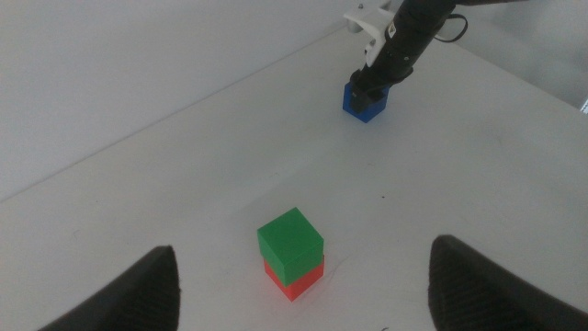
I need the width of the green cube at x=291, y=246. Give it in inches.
roughly 2.5 inches
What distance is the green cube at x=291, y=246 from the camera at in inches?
The depth is 16.3 inches.
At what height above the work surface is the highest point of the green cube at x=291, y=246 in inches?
Its top is 4.1 inches up.
